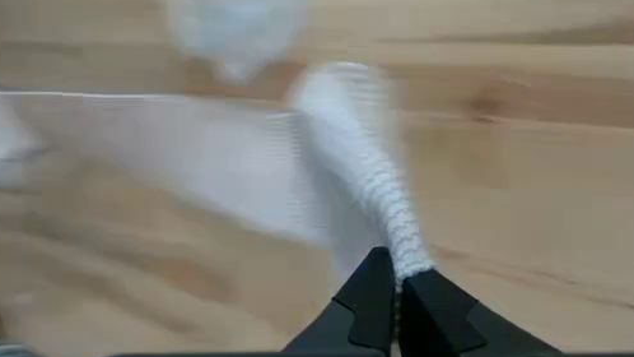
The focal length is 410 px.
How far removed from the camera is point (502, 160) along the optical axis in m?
0.244

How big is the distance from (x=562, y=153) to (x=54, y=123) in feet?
1.635

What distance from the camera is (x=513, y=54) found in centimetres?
23.9

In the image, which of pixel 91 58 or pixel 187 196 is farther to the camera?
pixel 91 58

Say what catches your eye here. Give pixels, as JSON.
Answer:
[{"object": "strip", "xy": [360, 168]}]

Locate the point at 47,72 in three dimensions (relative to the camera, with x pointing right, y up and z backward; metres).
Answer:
(-0.291, 0.115, -0.478)

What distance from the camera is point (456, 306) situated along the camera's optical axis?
7.0 cm

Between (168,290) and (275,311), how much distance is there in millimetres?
123

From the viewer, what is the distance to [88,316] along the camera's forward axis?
0.463 meters

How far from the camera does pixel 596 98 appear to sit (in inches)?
8.57

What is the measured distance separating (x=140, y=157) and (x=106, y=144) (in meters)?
0.052

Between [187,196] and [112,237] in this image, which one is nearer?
[187,196]

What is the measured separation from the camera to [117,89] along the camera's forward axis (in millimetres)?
421

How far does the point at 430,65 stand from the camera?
26.5cm

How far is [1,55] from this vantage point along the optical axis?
0.523m

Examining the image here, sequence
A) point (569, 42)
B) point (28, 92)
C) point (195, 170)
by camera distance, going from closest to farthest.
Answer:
1. point (569, 42)
2. point (195, 170)
3. point (28, 92)

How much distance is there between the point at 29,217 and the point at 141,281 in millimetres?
198

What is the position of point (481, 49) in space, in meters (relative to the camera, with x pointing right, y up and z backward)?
(0.102, 0.080, -0.248)
